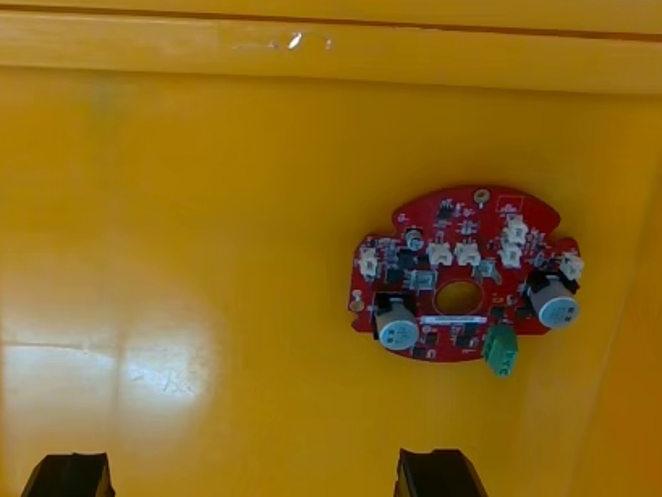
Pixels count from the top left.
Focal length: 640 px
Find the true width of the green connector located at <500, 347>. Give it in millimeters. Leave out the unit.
13

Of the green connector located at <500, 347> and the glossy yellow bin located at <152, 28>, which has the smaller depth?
glossy yellow bin

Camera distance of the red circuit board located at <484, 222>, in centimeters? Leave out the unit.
24.6

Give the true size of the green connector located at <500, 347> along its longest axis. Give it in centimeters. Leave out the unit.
2.1

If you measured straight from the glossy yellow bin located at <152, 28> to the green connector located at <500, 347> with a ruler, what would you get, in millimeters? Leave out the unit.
196

